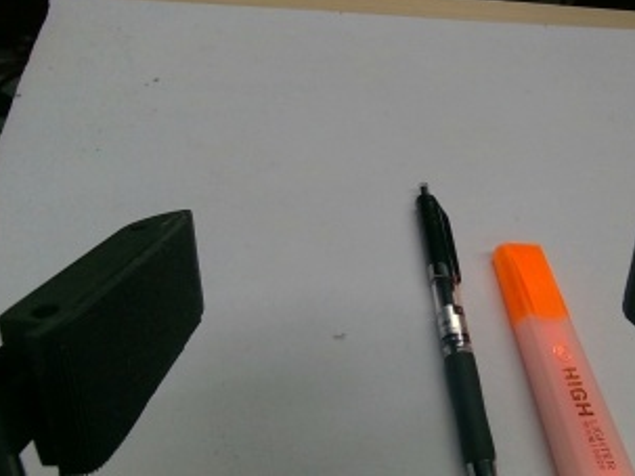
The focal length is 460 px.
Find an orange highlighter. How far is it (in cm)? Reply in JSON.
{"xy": [587, 449], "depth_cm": 15.7}
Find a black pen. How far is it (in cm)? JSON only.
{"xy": [443, 271], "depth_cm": 20.2}
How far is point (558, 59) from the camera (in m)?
0.385
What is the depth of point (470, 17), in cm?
45.2
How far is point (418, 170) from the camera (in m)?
0.256
